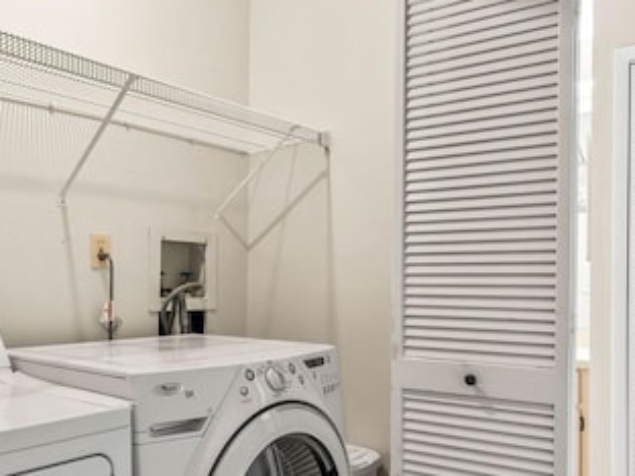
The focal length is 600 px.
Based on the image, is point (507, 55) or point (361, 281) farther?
point (361, 281)

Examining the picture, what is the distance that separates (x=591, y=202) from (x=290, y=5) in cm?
165

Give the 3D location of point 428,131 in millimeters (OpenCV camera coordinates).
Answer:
(336, -322, 1886)

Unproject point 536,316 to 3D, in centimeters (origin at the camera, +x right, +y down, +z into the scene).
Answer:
(59, 22, 165)

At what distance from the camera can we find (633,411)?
266 centimetres

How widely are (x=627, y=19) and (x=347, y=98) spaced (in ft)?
4.79

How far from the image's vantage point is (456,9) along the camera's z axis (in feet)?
6.10

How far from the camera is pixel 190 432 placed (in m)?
1.32

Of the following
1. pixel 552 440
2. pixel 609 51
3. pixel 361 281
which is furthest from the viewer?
pixel 609 51

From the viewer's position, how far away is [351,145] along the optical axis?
93.0 inches

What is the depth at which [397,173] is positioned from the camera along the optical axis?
76.2 inches

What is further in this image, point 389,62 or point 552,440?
point 389,62

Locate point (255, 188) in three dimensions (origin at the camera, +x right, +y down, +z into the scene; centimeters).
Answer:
(-28, -21, 266)

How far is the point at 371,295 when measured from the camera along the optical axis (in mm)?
2252

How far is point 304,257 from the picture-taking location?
8.05ft

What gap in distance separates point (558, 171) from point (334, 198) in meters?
0.94

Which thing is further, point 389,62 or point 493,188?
point 389,62

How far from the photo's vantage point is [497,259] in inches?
68.1

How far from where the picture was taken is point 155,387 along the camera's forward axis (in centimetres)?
128

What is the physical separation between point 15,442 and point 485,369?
1229 millimetres

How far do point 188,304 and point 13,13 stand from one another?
1.15 metres

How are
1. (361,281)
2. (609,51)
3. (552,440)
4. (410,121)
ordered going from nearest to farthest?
(552,440) < (410,121) < (361,281) < (609,51)

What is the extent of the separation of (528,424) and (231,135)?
1.60 meters
